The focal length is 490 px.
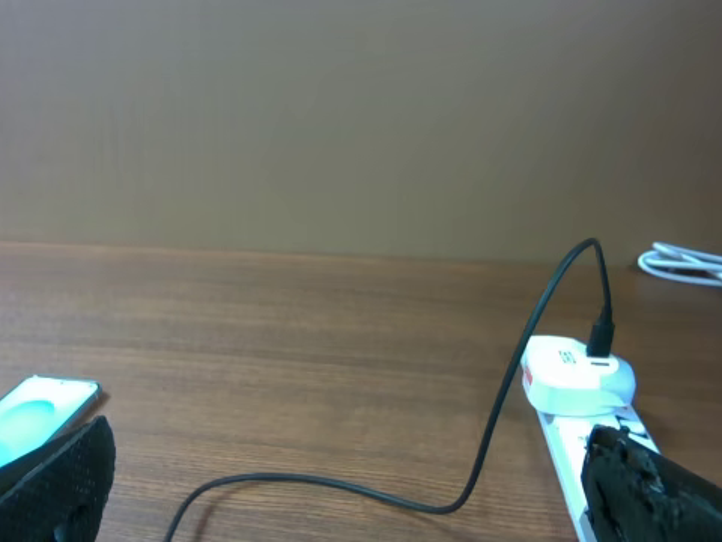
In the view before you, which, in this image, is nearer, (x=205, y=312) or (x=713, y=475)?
(x=713, y=475)

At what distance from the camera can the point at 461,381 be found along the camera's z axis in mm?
411

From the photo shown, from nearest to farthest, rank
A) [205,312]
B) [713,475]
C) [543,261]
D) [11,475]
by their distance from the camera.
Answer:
[11,475], [713,475], [205,312], [543,261]

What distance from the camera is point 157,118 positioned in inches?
22.97

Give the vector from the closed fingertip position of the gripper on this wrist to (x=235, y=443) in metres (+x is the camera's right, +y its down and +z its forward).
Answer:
(-0.087, 0.087, 0.248)

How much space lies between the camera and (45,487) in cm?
7.3

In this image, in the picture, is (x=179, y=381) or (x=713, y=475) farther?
(x=179, y=381)

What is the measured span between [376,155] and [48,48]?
1.321 ft

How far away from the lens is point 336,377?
413 mm

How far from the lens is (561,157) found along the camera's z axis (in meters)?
0.579

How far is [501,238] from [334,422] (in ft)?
1.200

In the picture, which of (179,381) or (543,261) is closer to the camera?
(179,381)

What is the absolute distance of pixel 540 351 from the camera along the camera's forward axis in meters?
0.353

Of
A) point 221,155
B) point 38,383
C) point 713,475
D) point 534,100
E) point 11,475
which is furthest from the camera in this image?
point 221,155

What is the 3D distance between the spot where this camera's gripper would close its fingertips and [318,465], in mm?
252

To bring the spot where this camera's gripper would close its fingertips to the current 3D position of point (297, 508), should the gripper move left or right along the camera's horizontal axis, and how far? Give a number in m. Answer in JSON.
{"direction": "left", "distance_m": 0.037}

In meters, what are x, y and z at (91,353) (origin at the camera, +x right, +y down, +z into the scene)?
(-0.244, 0.074, 0.434)

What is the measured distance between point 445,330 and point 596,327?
0.540 feet

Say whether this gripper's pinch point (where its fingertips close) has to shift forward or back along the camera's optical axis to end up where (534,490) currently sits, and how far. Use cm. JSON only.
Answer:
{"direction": "forward", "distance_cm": 21.7}

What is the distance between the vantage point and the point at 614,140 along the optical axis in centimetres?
56.7

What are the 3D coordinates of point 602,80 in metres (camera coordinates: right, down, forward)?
(0.266, -0.210, 0.539)

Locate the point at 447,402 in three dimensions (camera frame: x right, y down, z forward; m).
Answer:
(0.068, 0.104, 0.386)

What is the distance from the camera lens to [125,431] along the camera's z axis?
0.349 meters

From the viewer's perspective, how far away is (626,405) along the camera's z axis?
0.339m

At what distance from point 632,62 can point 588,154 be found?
0.103 metres

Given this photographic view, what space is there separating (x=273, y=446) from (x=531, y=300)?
1.101ft

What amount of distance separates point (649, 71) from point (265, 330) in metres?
0.494
